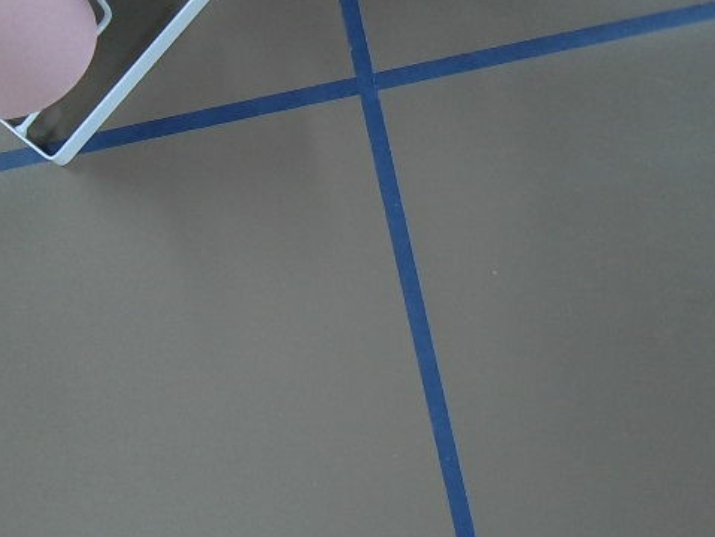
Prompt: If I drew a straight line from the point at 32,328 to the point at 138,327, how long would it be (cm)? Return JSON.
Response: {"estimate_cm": 5.7}

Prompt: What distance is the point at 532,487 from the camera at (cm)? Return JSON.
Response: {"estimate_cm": 36.1}

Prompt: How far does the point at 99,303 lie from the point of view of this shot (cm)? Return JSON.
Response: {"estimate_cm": 37.1}

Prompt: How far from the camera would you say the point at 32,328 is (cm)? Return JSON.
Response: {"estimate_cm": 37.0}

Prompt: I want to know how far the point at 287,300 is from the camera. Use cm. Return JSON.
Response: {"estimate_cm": 37.0}

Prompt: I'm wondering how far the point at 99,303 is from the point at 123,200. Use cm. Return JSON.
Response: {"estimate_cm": 5.7}

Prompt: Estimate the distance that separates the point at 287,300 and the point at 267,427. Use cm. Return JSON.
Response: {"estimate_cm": 6.8}

